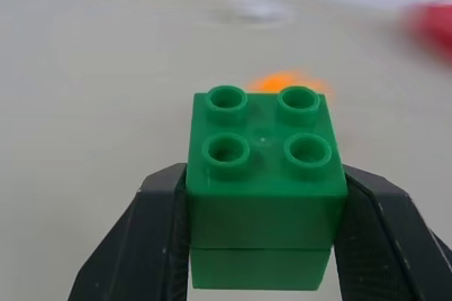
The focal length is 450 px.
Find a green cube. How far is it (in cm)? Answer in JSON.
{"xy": [262, 189], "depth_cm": 8.4}
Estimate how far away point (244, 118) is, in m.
0.097
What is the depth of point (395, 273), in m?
0.063
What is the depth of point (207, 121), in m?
0.097
